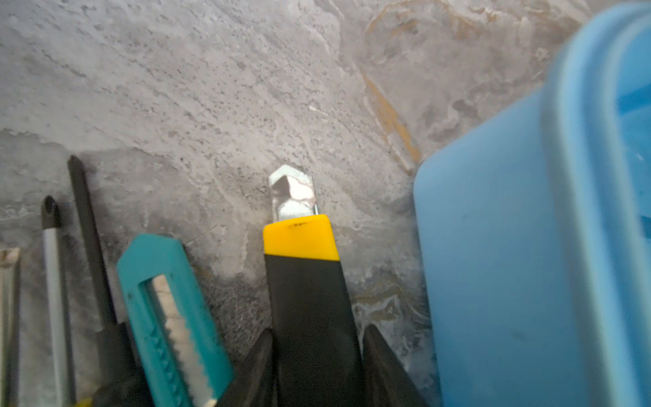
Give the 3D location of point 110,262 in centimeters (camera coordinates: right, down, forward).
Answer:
(-8.6, 2.0, 9.3)

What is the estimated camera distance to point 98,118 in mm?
98

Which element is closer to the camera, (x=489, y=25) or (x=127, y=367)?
(x=127, y=367)

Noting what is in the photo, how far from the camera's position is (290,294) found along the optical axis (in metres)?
0.085

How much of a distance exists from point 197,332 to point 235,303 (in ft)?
0.056

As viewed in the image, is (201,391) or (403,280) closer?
(201,391)

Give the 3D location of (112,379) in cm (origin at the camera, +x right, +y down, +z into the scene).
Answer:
(-7.5, 5.7, 8.2)

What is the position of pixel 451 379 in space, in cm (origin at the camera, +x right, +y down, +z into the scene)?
(5.4, 6.4, 9.2)

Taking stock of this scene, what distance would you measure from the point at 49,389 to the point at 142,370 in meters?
0.039

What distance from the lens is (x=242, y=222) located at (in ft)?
0.332

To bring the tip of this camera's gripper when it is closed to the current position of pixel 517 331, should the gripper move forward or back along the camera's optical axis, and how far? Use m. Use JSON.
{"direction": "back", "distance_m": 0.036}

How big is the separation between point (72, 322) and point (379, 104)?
159 millimetres

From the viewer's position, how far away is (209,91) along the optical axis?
0.104 m

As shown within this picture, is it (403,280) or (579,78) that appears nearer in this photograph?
(579,78)

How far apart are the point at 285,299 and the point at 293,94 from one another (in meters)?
0.086

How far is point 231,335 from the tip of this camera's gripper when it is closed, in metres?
0.036

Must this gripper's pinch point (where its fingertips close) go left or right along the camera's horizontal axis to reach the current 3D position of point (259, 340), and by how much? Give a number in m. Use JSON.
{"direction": "left", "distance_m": 0.021}

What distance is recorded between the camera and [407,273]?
0.356 ft

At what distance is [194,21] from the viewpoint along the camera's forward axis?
0.348 feet

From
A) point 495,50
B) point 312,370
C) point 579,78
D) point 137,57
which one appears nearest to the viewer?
point 579,78

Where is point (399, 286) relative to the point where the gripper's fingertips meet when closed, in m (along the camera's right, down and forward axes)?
(0.039, -0.017, 0.013)

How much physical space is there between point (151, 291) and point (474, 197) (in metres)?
0.117

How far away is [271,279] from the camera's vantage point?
8.7 centimetres

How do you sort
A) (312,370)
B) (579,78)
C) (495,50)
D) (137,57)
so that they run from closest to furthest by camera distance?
(579,78) → (312,370) → (137,57) → (495,50)

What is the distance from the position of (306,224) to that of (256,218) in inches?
1.02

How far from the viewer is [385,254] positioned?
0.354 ft

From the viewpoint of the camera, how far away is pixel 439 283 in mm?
93
